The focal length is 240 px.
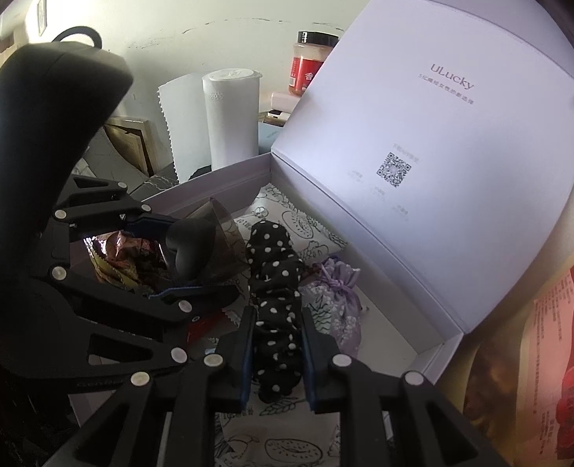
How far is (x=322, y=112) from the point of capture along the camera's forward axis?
0.619ft

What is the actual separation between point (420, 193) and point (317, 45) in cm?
27.6

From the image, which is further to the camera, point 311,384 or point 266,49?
point 266,49

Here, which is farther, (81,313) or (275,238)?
(275,238)

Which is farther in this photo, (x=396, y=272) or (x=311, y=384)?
(x=396, y=272)

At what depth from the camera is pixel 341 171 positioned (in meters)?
0.179

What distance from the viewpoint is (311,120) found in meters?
0.196

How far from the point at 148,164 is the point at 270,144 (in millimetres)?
710

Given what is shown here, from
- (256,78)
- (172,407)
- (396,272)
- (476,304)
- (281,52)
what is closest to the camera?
(172,407)

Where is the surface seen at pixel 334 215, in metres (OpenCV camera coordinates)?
(0.038, -0.014, 0.189)

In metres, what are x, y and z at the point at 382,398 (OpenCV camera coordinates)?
(0.032, 0.053, 0.061)

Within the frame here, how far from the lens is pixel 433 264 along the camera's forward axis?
136 mm

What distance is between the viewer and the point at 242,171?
0.715 feet

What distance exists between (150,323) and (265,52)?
1.512 feet

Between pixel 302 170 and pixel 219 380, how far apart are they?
0.174 m

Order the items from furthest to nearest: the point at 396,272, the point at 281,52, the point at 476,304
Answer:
the point at 281,52
the point at 396,272
the point at 476,304

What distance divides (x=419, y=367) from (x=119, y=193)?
0.241 m

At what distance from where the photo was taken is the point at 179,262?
0.398 feet

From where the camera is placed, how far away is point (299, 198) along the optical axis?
0.218 m

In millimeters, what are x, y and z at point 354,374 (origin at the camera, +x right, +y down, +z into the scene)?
(23, 46, 68)

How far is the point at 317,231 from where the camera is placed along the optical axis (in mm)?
185

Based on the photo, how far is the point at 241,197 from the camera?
0.780 ft

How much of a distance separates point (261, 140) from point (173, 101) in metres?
0.126
